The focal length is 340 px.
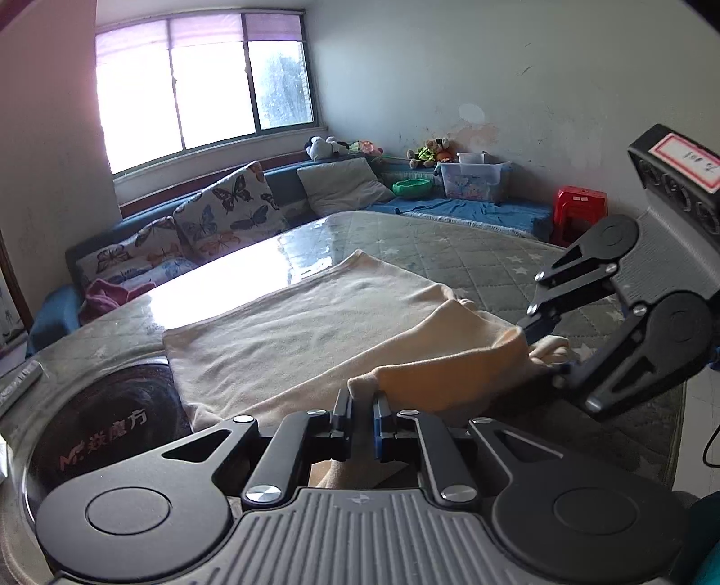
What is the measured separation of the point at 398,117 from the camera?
7.575 feet

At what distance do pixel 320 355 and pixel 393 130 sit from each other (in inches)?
103.73

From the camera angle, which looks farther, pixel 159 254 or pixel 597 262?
pixel 159 254

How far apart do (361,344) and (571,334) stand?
7.59 inches

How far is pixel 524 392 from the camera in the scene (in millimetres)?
187

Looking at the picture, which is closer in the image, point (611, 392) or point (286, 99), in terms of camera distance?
point (611, 392)

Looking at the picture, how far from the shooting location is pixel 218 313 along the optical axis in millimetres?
392

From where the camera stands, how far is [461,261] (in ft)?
1.42

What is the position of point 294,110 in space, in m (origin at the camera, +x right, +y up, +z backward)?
(-0.655, 1.990, -2.738)

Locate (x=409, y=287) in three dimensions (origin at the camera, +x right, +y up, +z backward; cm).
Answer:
(5.1, 3.2, -36.6)

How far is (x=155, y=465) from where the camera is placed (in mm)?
62

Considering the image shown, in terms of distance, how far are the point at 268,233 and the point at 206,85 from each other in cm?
166.8

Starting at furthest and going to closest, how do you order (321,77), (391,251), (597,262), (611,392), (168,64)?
(321,77)
(168,64)
(391,251)
(597,262)
(611,392)

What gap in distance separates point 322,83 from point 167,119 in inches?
58.75

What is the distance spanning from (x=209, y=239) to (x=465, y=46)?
2050 mm

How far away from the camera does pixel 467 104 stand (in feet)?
6.12

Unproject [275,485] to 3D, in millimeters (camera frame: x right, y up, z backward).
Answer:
(-19, -36, -64)

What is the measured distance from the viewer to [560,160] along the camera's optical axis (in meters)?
1.62

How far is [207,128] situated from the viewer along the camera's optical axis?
88.95 inches

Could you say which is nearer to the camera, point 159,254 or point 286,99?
point 159,254

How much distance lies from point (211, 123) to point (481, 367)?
2.99m

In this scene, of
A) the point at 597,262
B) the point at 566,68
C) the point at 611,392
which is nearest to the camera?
the point at 611,392

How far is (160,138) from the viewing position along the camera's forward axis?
2.02m
